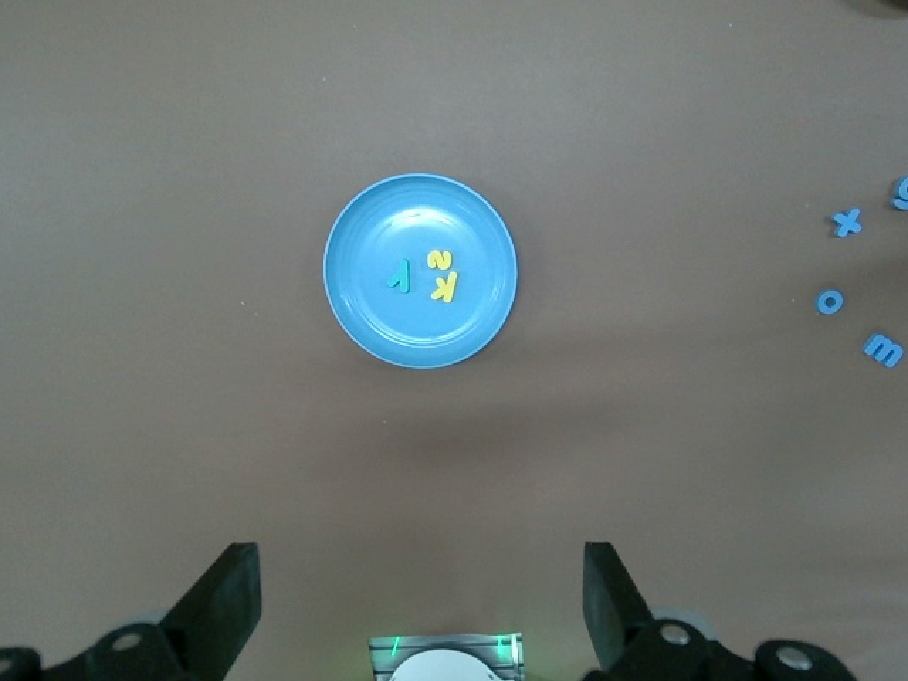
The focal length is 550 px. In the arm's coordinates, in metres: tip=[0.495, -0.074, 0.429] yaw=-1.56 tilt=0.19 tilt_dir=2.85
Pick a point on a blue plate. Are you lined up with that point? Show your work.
Blue plate: at (420, 258)
Spot straight below the gripper: (471, 296)
Gap right in the picture ≈ -0.053 m
Gap up in the picture ≈ 0.040 m
Picture right, in the arm's axes = (cos(yaw), sin(yaw)) = (cos(-1.56), sin(-1.56)) = (0.011, -1.000)
Picture up, in the arm's axes = (-sin(yaw), cos(yaw)) = (1.000, 0.011)
Move = gap right × picture right + gap up × picture up = -0.053 × (0.011, -1.000) + 0.040 × (1.000, 0.011) = (0.039, 0.053) m
New position = tip + move = (0.495, -0.074) + (0.039, 0.053) = (0.534, -0.021) m
Distance to move = √(0.039² + 0.053²) = 0.066 m
Lined up (within 0.02 m)? 0.066 ≥ 0.02, so no
